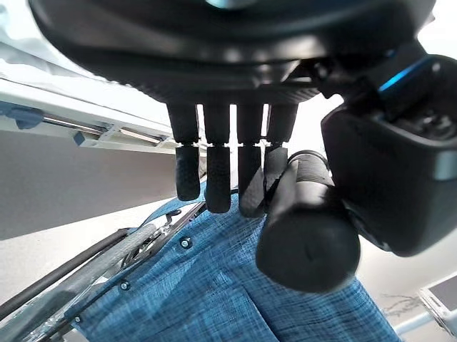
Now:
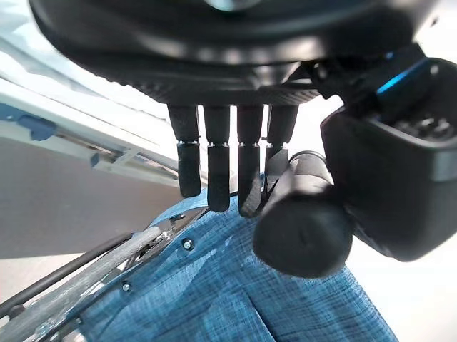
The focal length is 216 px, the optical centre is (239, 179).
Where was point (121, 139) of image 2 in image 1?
[107, 117]
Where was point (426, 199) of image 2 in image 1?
on the gripper
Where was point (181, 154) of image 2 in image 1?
on the gripper
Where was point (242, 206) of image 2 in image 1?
on the gripper
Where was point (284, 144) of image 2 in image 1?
on the gripper
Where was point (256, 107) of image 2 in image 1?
on the gripper
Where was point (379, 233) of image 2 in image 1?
on the gripper
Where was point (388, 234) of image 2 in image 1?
on the gripper
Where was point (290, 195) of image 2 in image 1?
on the gripper
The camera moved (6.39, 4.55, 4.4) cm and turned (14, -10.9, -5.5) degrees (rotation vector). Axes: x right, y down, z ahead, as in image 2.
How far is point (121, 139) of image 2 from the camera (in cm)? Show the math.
Match in image 1: (107, 117)
Lens distortion: small
With the camera's turn undone = (107, 117) rotated by (-14, 10.9, 5.5) degrees = (165, 165)
Disparity in x = 165 - 121 = 44 px
Pixels from centre = 165 - 239 = -74 px
Depth = (focal length * move right - pixels from centre * move ahead) / disparity = (216 * 6.39 - (-74) * 4.4) / 44 = (1380.24 - (-325.6)) / 44 = 1705.84 / 44 = 38.8 cm
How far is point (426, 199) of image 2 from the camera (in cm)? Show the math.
Match in image 1: it moves with the camera, so can't triangulate
Depth ~ 5.0 cm
